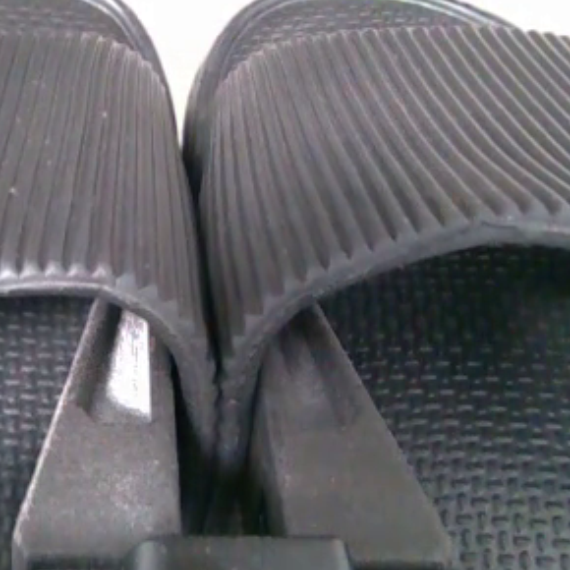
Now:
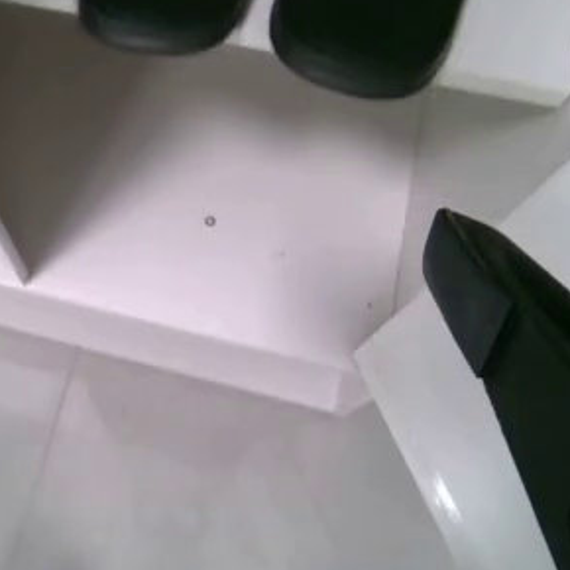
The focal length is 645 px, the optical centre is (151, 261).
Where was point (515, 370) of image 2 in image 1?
on the gripper
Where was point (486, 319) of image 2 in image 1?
on the gripper
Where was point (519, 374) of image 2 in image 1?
on the gripper
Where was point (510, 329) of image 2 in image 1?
on the gripper
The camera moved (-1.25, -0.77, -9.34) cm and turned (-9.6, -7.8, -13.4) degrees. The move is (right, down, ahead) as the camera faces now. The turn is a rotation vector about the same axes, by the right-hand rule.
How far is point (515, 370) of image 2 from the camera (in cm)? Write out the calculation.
Same point in image 1: it moves with the camera, so can't triangulate
Depth ≈ 9.9 cm
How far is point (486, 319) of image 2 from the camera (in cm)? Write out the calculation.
Same point in image 1: it moves with the camera, so can't triangulate
Depth ≈ 10.5 cm
